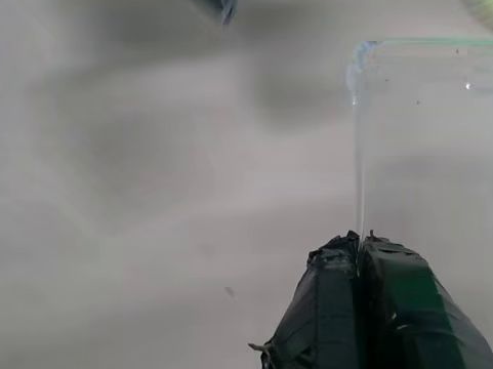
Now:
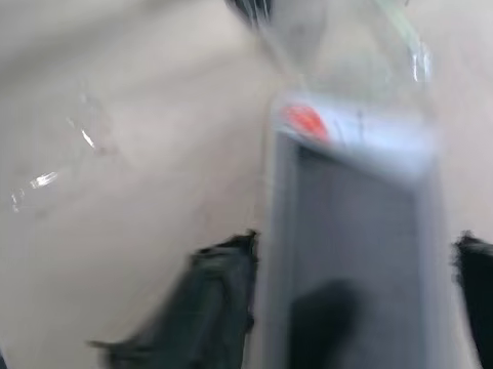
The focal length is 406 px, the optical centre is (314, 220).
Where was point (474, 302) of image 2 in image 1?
on the gripper
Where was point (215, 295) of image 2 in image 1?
on the gripper
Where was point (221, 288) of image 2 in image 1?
on the gripper
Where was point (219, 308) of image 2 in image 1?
on the gripper
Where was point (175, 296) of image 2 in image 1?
on the gripper
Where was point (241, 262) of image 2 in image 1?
on the gripper
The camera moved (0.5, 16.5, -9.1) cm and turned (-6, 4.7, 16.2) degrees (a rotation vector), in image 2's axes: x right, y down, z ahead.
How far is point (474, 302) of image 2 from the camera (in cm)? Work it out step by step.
In image 1: it moves with the camera, so can't triangulate
Depth ≈ 8.9 cm
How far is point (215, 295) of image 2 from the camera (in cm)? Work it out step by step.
In image 1: it moves with the camera, so can't triangulate
Depth ≈ 6.8 cm
